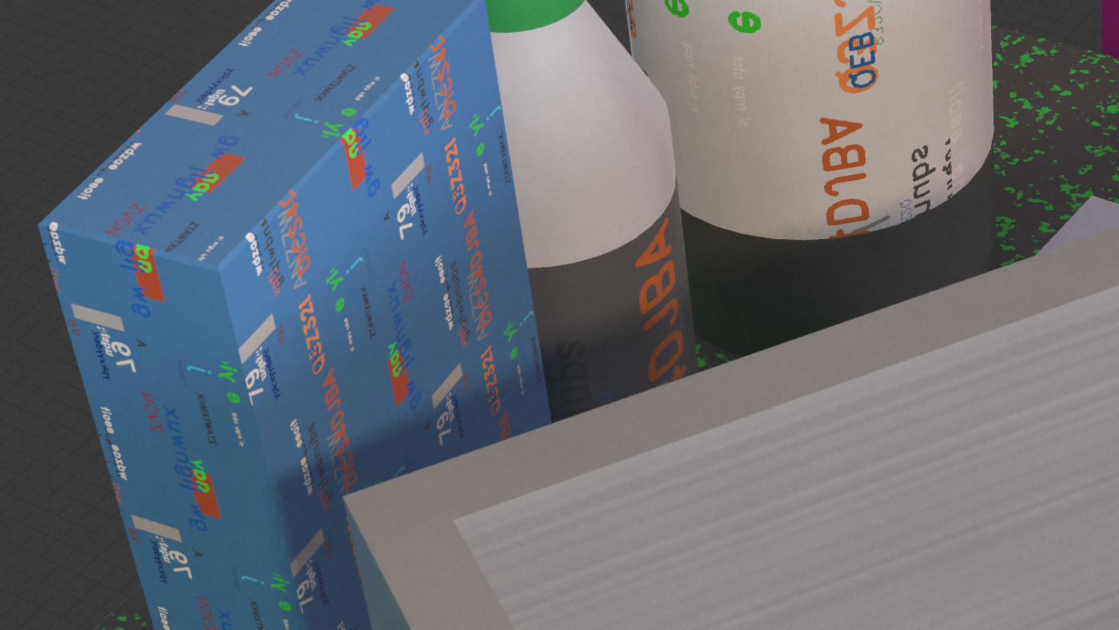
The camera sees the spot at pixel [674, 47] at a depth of 67 cm.
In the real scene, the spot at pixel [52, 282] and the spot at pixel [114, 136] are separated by 21 cm, point to point.
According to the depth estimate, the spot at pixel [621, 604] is 45 cm from the camera.
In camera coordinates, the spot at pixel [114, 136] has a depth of 252 cm.
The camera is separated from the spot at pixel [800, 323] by 70 cm.
